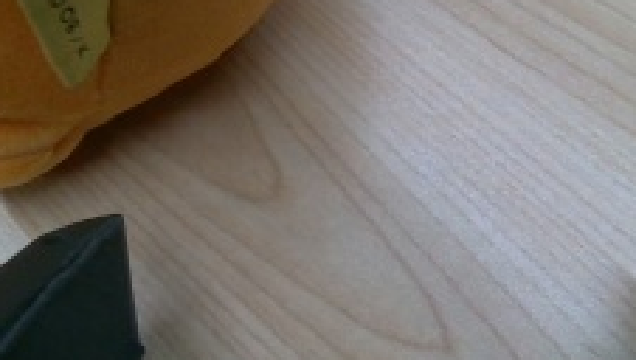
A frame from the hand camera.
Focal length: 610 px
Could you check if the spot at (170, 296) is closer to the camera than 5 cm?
No.
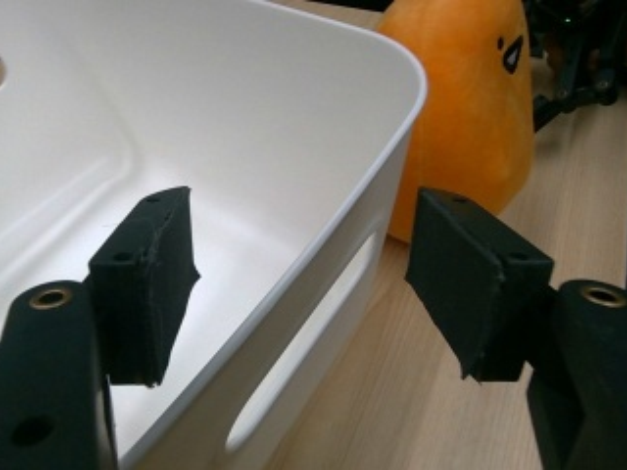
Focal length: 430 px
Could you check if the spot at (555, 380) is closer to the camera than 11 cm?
Yes.
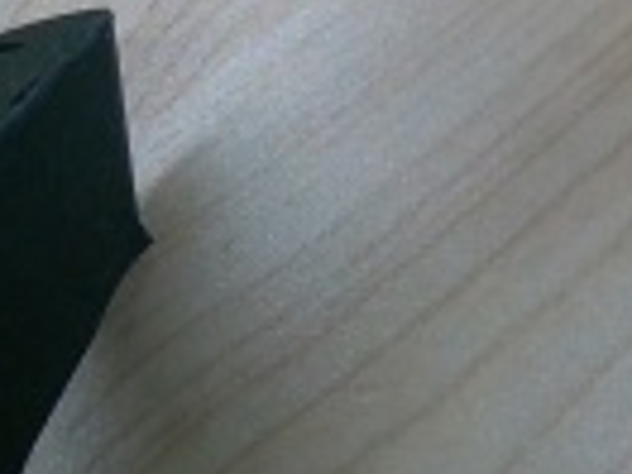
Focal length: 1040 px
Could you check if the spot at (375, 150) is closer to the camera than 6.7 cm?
No.
